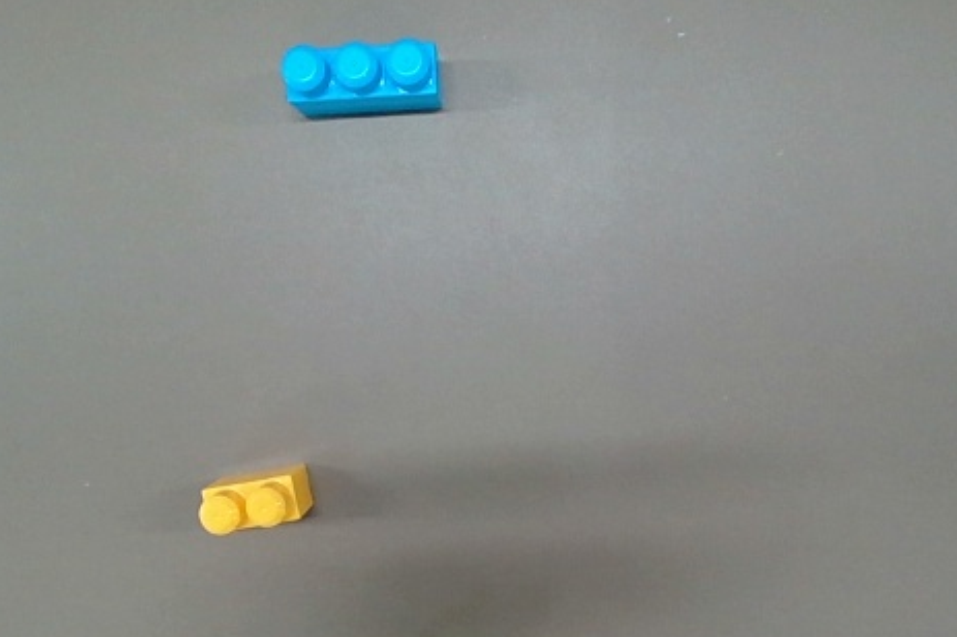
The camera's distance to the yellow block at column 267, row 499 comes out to 522 mm.
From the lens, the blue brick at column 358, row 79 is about 489 mm away.
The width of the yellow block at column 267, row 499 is 34 mm.
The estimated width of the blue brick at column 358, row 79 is 43 mm.
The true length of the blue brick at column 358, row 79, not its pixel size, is 92 mm.
